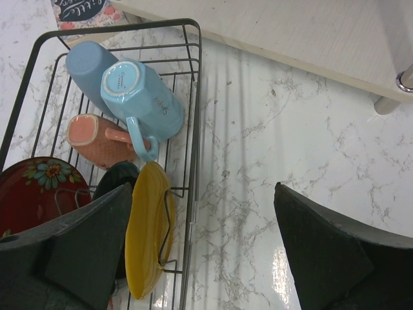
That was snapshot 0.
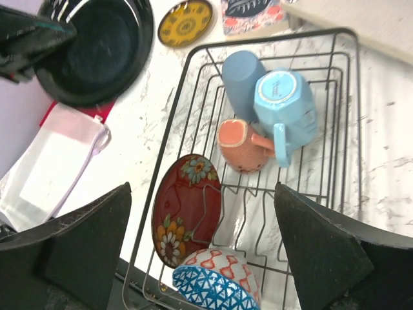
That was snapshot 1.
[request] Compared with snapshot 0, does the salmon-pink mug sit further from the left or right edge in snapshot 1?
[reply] left
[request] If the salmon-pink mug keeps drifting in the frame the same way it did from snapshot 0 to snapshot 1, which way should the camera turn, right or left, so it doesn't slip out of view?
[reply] right
